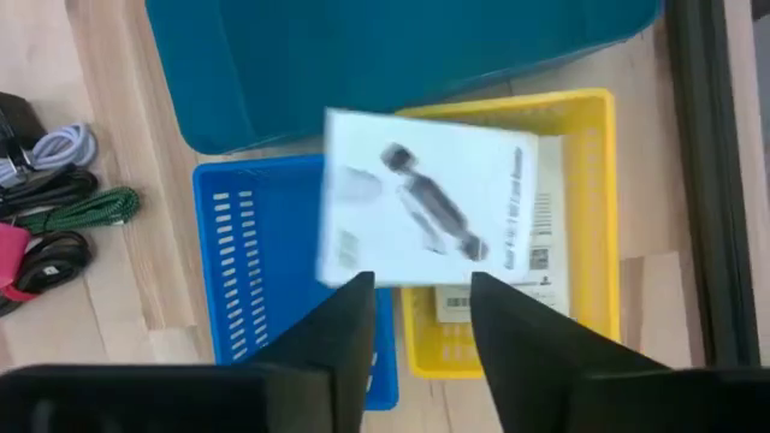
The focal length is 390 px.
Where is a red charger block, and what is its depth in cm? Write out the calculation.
Location: (15, 236)
Edges: (15, 227), (15, 279)
Size in the image = 279 - 227 = 52 px
True size ≈ 3.8 cm
Depth = focal length * true size / size in the image = 390 * 3.8 / 52 = 28.5 cm
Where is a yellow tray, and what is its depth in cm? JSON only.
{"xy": [573, 114], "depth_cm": 21.2}
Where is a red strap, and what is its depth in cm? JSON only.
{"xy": [19, 296], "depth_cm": 30.5}
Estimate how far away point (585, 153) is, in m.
0.223
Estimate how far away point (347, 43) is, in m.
0.266
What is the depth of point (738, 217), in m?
0.234
